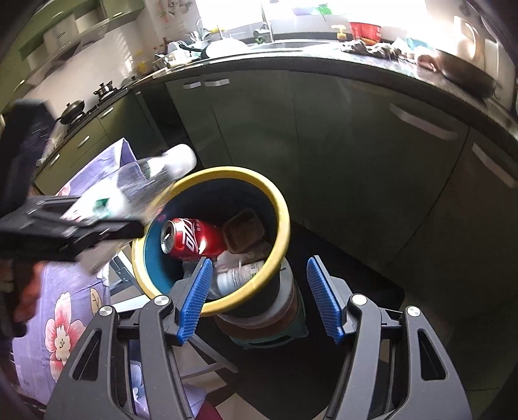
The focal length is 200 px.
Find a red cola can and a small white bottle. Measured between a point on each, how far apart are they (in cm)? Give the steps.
Red cola can: pixel (187, 239), depth ≈ 31.0 cm
Small white bottle: pixel (225, 283), depth ≈ 30.9 cm
Difference in the image plane ≈ 9.4 cm
Depth difference = 31.0 - 30.9 = 0.1 cm
Total distance = √(difference in the image plane² + depth difference²) = √(9.4² + 0.1²) = 9.4 cm
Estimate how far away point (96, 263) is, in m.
0.12
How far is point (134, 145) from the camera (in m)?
1.57
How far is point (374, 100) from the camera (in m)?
0.28
